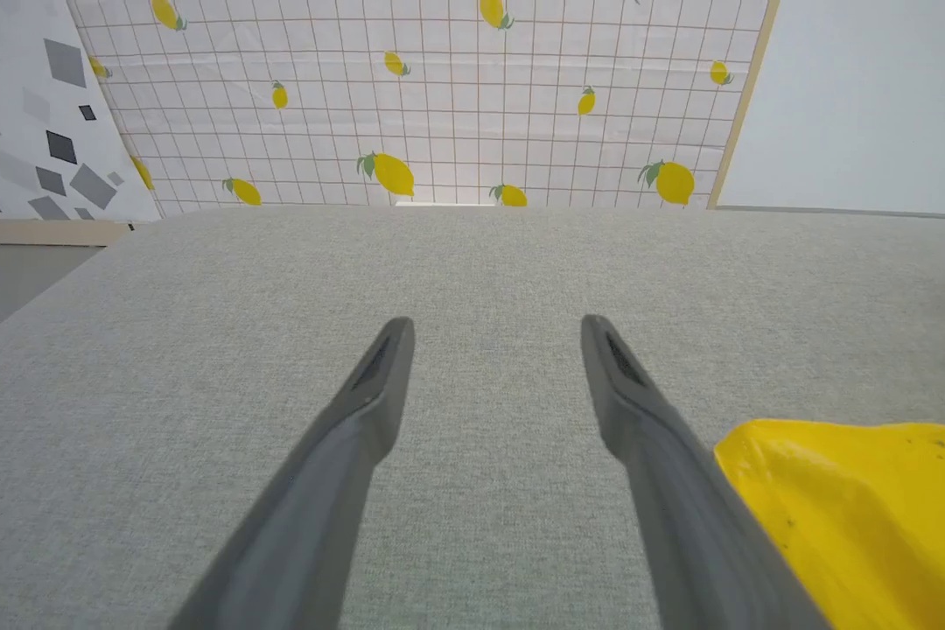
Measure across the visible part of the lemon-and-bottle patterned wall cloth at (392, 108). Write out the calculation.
Real size ≈ 124.0 cm
Opposite edges: (111, 108), (737, 108)
Size in pixels = 737 - 111 = 626 px
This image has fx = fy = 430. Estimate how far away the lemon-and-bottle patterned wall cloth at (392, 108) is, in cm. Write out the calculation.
Depth = focal length * real size / size in pixels = 430 * 124.0 / 626 = 85.2 cm
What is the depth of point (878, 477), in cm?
15.5
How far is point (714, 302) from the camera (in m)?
0.27
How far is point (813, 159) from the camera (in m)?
1.02
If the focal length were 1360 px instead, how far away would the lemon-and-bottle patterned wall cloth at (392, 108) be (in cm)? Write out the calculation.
Depth = focal length * real size / size in pixels = 1360 * 124.0 / 626 = 269.4 cm
